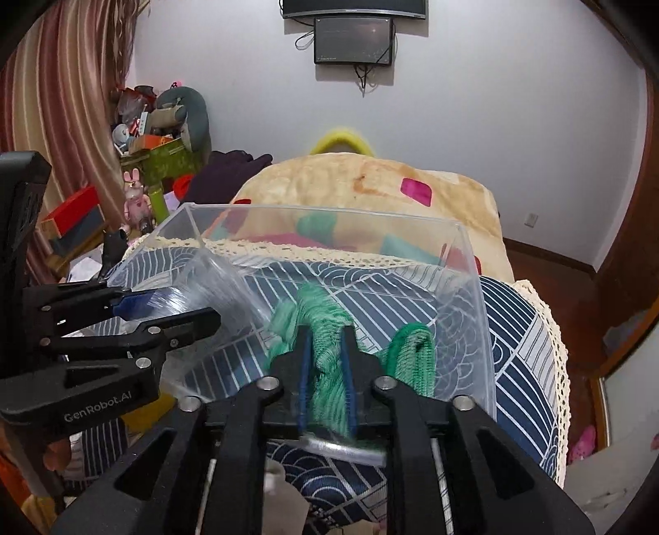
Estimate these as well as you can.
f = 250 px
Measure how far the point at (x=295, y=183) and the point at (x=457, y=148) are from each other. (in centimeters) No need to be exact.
around 106 cm
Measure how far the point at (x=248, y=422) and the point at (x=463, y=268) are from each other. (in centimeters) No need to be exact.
around 15 cm
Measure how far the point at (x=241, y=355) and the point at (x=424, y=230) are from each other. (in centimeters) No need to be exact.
around 17 cm
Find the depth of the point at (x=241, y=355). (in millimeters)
around 179 mm
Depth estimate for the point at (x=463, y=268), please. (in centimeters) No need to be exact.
around 15 cm
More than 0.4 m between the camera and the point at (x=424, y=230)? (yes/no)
no
